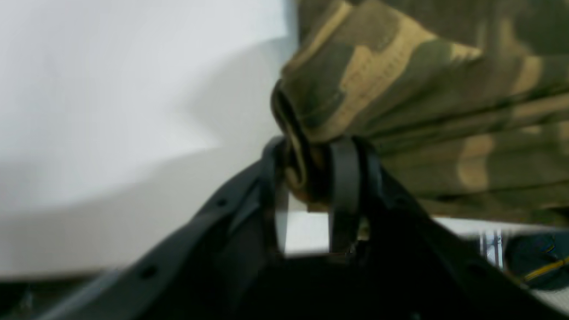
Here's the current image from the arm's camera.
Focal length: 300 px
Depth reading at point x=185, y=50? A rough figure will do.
159 mm.
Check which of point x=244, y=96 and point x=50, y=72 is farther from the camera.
Point x=50, y=72.
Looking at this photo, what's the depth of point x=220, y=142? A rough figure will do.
163 mm.
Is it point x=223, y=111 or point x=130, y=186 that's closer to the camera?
Point x=223, y=111.
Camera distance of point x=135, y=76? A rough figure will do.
171 mm.
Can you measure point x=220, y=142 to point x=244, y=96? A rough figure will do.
28 mm.
